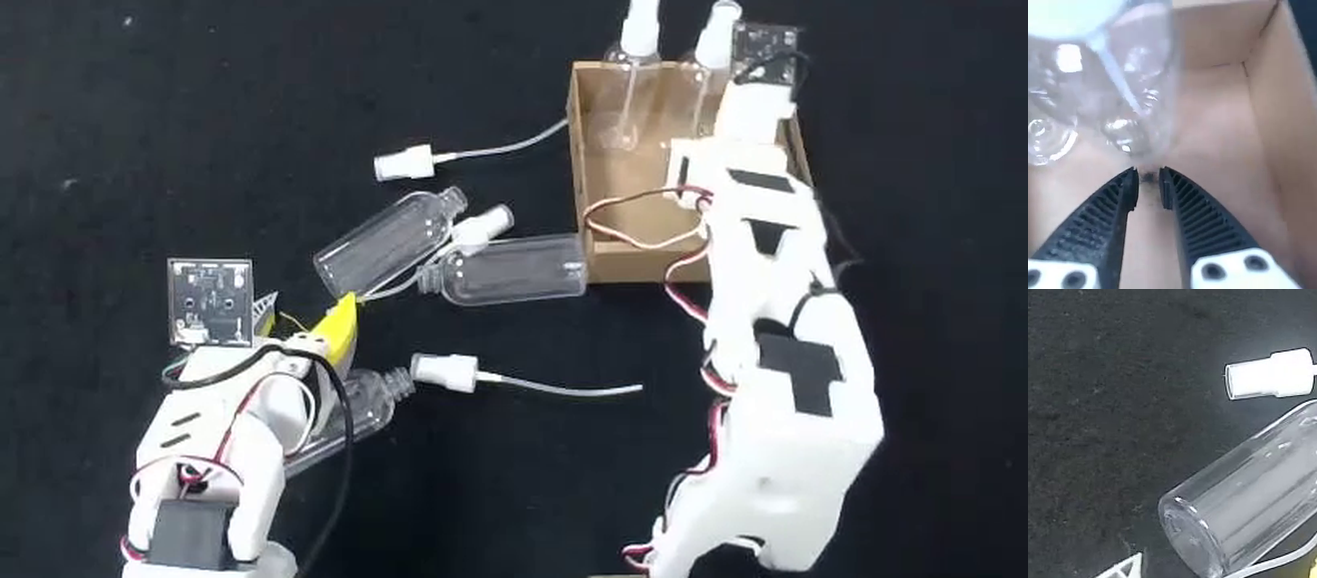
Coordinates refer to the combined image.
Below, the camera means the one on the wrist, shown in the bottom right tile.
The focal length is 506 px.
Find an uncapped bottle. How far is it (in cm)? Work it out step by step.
Location: (1267, 488)
Opposite edges: (1250, 438), (1305, 521)
Span in the image = sqrt((1305 - 1250)^2 + (521 - 438)^2) = 100 px
Physical span ≈ 4.1 cm
Distance from the camera = focal length * physical span / span in the image = 506 * 4.1 / 100 = 20.7 cm
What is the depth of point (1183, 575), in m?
0.208
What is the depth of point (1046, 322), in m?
0.279
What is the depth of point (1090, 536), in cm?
21.3
